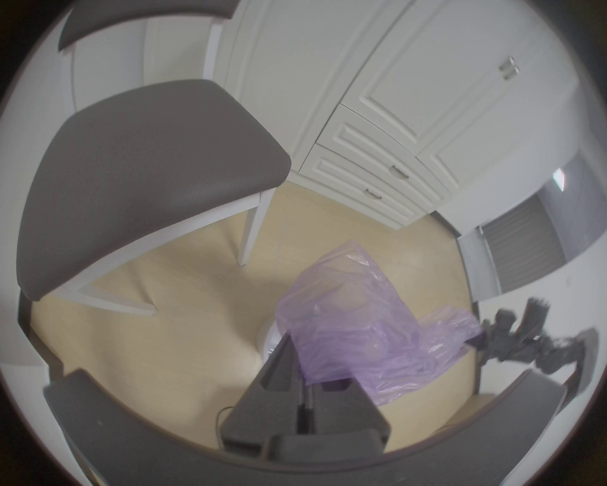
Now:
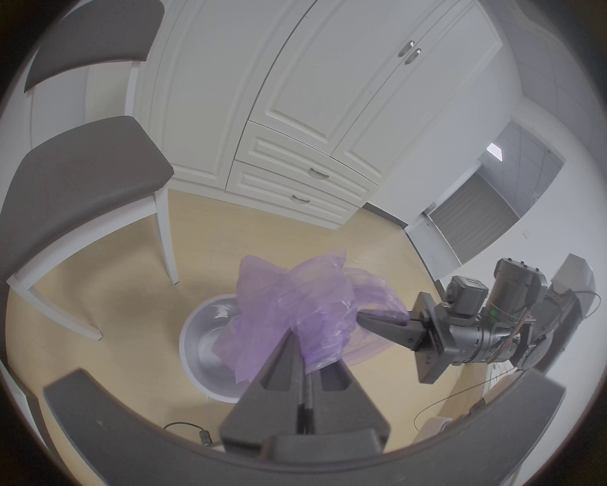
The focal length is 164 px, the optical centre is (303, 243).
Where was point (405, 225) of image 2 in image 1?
[458, 235]
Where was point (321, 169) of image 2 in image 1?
[403, 168]
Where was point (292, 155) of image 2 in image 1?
[378, 149]
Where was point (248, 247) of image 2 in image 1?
[315, 236]
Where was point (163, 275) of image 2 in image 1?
[229, 254]
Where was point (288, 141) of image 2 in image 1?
[377, 133]
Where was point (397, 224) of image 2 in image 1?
[451, 233]
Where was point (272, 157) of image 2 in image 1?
[357, 147]
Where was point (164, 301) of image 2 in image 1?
[228, 282]
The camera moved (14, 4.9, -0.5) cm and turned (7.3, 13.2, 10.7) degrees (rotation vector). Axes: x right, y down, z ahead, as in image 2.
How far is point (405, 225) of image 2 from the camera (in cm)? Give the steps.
In image 1: (458, 235)
Lens distortion: too large to triangulate
Estimated depth ≈ 223.9 cm
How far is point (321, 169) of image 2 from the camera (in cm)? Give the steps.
In image 1: (403, 168)
Lens distortion: too large to triangulate
Estimated depth ≈ 76.0 cm
